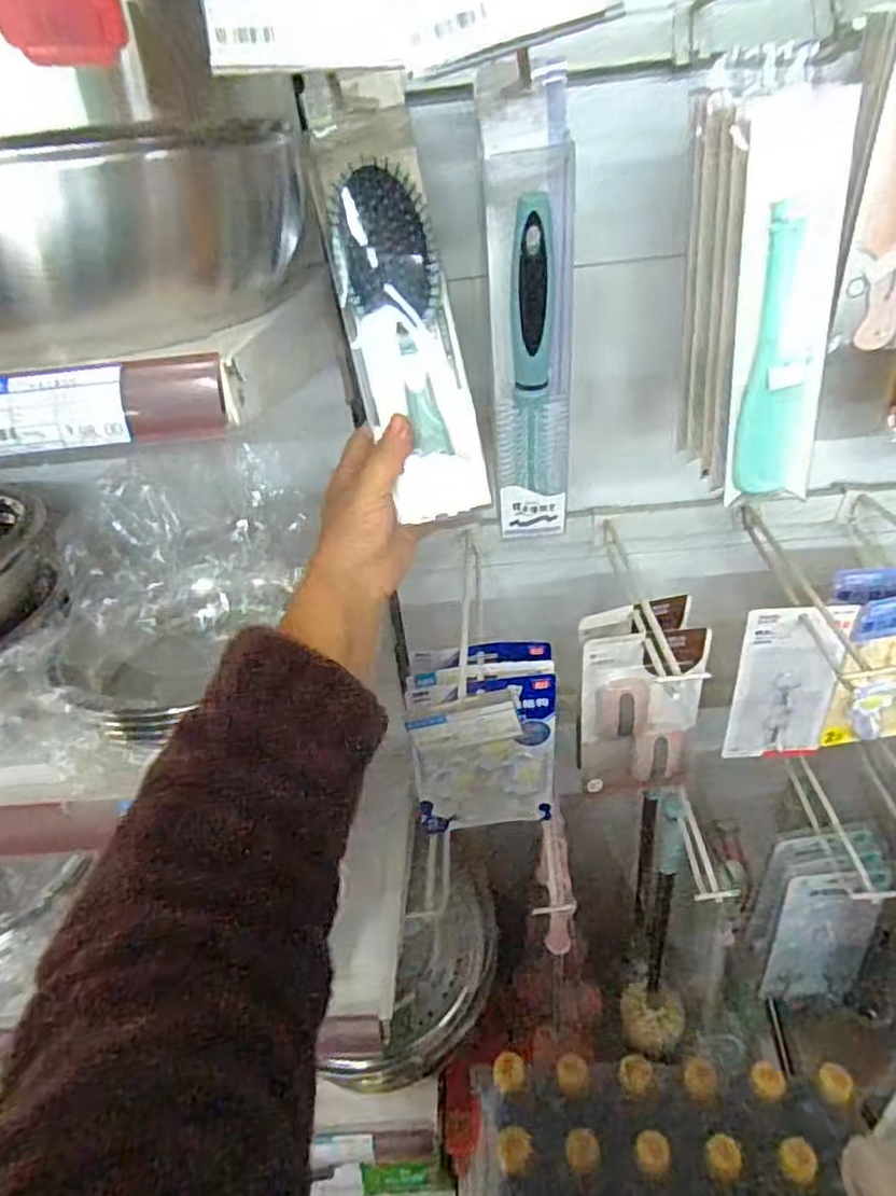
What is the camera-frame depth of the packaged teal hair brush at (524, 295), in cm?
42.2
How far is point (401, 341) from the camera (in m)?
0.459
